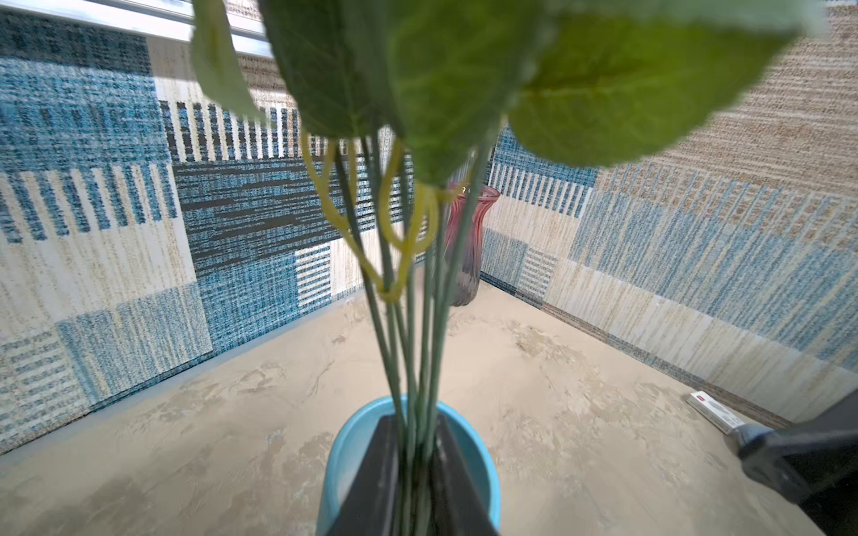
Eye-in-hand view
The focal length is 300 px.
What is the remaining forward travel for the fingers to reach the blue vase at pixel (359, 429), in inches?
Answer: 1.2 in
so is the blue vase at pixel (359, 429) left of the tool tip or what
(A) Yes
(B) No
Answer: A
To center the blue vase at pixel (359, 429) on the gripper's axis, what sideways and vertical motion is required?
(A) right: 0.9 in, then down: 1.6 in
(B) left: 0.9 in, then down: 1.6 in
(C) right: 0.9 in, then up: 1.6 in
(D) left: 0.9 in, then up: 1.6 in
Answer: B
